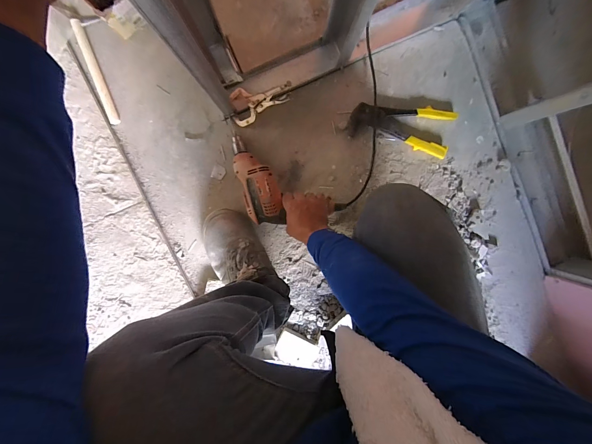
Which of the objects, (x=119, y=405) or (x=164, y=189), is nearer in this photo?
(x=119, y=405)

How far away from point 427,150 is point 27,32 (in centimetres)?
68.9

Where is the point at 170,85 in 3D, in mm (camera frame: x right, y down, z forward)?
(-295, -319, 648)

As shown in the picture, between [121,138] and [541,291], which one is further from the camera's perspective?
[541,291]

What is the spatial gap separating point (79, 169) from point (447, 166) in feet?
2.91

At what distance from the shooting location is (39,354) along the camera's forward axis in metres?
0.18

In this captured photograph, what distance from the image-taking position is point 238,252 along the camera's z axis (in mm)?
617

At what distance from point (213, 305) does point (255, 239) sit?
0.29m

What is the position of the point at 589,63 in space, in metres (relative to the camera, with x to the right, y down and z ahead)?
(0.681, -0.367, 0.642)

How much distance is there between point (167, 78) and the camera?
647 mm

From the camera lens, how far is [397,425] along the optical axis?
206 mm

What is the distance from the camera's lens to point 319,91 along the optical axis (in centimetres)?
65.4

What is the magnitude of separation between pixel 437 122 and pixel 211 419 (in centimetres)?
72.3

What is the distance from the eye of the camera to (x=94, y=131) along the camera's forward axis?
0.65 metres

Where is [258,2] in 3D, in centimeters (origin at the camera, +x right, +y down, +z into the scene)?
(-8.8, -51.1, 64.6)

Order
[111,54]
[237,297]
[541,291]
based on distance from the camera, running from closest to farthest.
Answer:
1. [237,297]
2. [111,54]
3. [541,291]

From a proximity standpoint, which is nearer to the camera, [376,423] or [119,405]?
[119,405]

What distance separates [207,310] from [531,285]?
84.0 cm

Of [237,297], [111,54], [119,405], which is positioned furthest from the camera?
[111,54]

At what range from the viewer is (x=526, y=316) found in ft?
2.45

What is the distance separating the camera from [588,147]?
119.4 cm

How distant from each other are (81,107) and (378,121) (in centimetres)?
68.6

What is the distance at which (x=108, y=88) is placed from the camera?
0.64m
